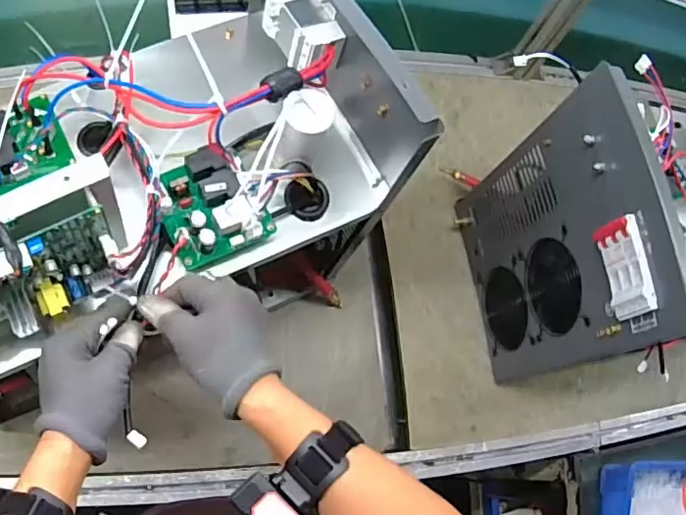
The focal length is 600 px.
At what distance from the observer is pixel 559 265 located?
71.5cm

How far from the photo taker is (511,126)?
41.96 inches

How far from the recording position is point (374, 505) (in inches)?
15.10

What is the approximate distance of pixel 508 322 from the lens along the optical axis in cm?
82.1

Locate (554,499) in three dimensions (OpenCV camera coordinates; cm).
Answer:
(48.9, 48.5, 117.9)

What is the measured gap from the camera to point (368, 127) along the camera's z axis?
0.608m

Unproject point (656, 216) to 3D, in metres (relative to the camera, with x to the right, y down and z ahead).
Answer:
(0.319, -0.047, 0.544)

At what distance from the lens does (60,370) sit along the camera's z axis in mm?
395

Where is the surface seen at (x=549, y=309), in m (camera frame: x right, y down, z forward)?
(0.268, 0.057, 0.737)

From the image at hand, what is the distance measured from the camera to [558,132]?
0.673 m

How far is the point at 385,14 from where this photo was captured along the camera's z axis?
1072 mm

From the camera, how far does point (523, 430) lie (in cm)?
87.9
